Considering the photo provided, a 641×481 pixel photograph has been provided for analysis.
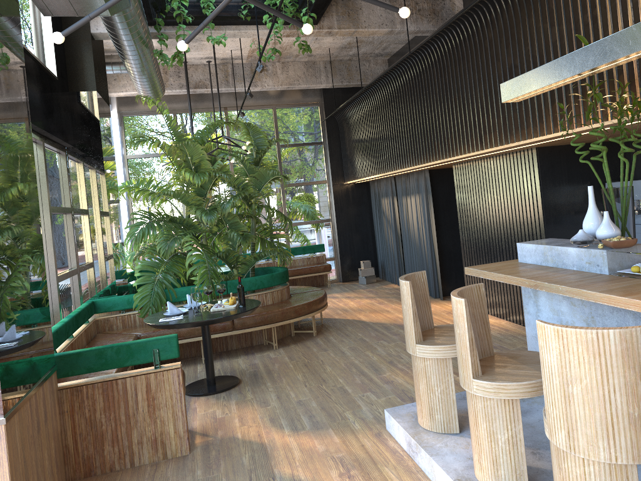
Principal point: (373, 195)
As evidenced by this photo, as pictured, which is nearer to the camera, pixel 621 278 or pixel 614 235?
pixel 621 278

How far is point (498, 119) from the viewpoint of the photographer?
5624mm

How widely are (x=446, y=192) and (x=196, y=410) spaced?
5240mm

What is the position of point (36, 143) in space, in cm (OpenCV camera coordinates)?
(-331, -51, 545)

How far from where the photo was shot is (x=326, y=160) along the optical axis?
38.3ft

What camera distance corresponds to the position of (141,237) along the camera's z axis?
264 inches

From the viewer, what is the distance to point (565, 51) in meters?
4.58

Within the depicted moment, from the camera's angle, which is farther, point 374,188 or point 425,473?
point 374,188

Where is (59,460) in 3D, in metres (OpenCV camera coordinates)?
(-2.03, 1.71, 3.59)

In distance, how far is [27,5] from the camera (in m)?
5.40

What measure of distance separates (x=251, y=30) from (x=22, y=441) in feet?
17.8

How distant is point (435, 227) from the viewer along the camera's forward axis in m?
8.81

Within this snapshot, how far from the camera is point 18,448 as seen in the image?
2898 mm

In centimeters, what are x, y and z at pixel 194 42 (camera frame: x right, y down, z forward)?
(-287, -245, 890)

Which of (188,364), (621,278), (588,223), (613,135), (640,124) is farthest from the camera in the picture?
(188,364)

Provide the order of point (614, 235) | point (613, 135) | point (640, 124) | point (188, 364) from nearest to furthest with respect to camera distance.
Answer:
1. point (614, 235)
2. point (640, 124)
3. point (613, 135)
4. point (188, 364)

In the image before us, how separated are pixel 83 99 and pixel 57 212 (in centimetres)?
152

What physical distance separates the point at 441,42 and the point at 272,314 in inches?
149

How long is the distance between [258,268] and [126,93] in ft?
14.3

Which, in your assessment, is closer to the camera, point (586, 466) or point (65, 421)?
point (586, 466)

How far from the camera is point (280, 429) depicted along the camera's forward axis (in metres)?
4.20

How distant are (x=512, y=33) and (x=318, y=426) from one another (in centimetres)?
384

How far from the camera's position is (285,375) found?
219 inches
